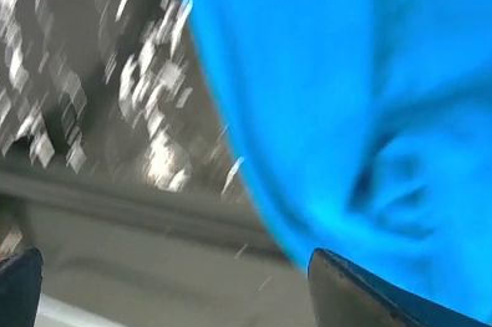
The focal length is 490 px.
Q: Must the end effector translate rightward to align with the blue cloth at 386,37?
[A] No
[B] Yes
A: B
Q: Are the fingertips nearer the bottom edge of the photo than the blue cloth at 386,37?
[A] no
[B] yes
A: B
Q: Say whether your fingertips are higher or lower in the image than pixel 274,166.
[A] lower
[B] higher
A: A
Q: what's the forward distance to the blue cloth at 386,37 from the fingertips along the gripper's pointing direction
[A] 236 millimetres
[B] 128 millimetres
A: B
